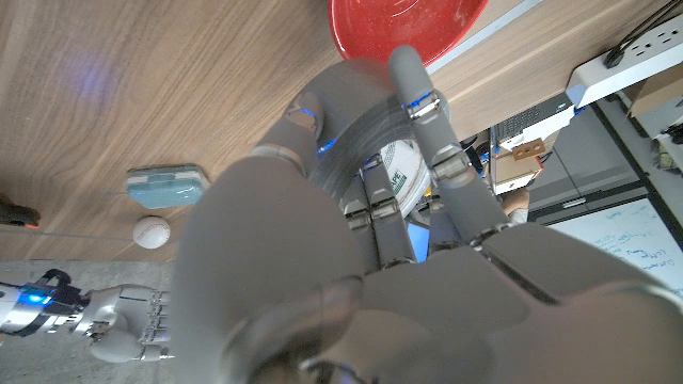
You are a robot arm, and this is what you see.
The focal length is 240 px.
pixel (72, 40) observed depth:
23.8 cm
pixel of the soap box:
(169, 184)
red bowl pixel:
(406, 25)
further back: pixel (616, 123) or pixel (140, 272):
Pixel (616, 123)
